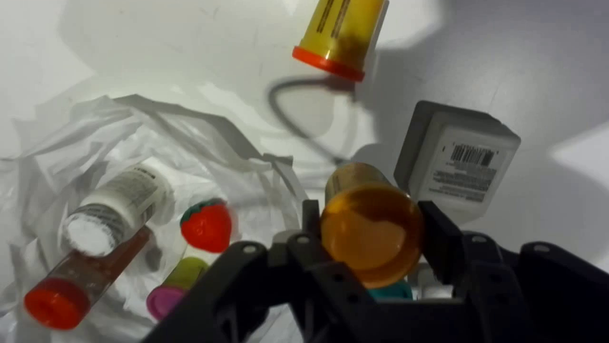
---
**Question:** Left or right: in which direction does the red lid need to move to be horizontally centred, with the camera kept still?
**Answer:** right

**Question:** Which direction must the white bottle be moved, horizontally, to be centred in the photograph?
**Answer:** right

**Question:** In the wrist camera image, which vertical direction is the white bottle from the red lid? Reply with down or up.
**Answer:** up

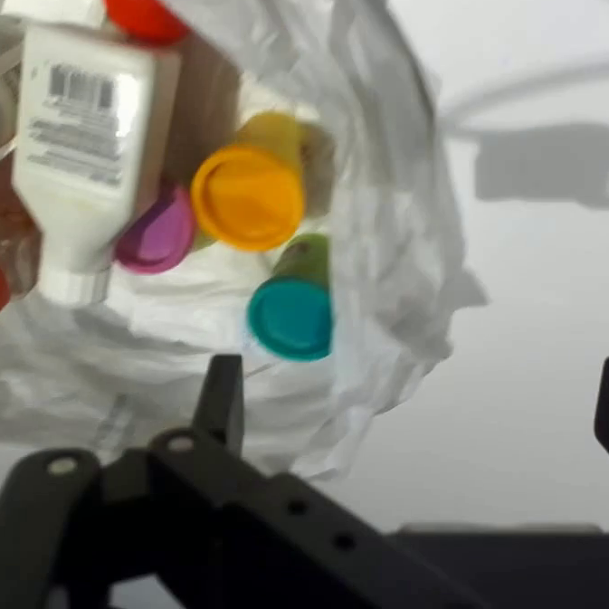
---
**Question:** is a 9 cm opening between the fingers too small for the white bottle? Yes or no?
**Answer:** no

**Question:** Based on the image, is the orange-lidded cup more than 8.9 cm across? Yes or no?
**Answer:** no

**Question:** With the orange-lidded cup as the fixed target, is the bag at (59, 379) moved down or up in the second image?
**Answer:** up

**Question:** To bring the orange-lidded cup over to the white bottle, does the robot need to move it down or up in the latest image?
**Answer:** up

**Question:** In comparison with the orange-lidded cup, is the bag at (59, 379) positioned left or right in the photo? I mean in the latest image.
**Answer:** left

